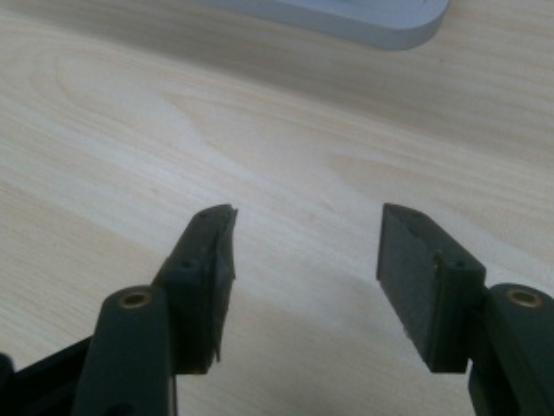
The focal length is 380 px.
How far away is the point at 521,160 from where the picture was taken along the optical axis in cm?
15.2

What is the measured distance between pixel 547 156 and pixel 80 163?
200 mm

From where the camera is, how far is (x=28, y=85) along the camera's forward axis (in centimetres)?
19.3

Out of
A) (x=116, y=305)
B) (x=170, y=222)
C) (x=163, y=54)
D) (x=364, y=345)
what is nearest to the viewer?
(x=116, y=305)

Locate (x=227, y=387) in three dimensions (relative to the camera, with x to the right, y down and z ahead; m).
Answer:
(-0.017, 0.063, 0.132)

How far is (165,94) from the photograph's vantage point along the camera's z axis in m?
0.181

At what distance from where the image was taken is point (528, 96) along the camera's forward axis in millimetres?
162

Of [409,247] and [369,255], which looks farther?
[369,255]

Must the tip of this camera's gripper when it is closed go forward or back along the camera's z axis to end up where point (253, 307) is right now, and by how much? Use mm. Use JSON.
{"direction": "forward", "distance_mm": 29}

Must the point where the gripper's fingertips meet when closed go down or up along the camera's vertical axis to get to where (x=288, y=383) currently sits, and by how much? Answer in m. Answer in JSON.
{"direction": "down", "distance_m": 0.055}

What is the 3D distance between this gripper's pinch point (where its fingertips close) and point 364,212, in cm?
4.7

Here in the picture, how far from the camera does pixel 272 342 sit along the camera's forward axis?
0.136 meters

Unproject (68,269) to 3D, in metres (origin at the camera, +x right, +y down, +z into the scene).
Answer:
(-0.086, 0.025, 0.154)

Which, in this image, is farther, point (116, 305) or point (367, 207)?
point (367, 207)

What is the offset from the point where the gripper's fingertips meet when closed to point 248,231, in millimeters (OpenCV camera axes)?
(-19, 3, 40)

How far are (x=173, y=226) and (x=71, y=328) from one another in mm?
55

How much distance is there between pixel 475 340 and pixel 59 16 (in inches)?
9.82

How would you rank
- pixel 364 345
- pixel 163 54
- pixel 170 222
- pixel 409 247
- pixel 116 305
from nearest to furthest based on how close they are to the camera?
pixel 116 305 < pixel 409 247 < pixel 364 345 < pixel 170 222 < pixel 163 54

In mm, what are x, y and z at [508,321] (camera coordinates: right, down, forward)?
(37, 18, 61)

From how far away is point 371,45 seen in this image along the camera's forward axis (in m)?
0.179

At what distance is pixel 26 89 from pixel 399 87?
18.6 centimetres

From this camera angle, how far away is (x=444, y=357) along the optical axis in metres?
0.074

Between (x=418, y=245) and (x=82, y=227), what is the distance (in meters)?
0.139

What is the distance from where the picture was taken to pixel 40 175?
172 millimetres

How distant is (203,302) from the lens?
0.232ft

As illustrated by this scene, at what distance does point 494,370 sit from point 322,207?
0.094m

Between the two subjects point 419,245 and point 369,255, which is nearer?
point 419,245
